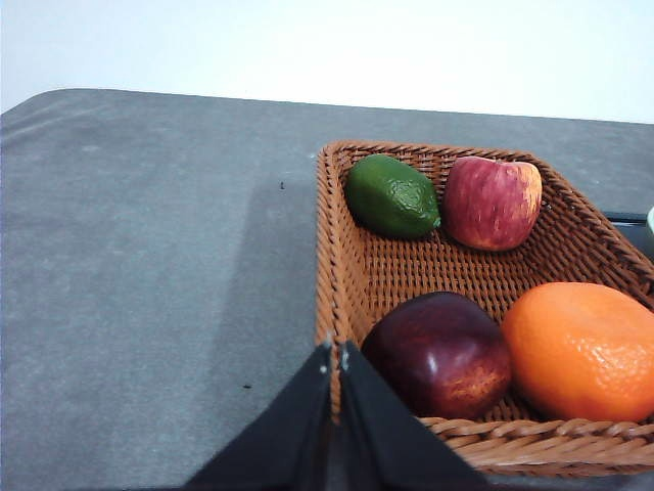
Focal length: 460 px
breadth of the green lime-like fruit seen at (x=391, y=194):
5.9 cm.
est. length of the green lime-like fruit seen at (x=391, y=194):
8.3 cm.
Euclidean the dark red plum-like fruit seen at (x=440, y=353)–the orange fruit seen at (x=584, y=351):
6.6 cm.
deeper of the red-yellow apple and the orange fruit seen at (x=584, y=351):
The red-yellow apple.
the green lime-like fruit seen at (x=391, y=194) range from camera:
34.8 cm.
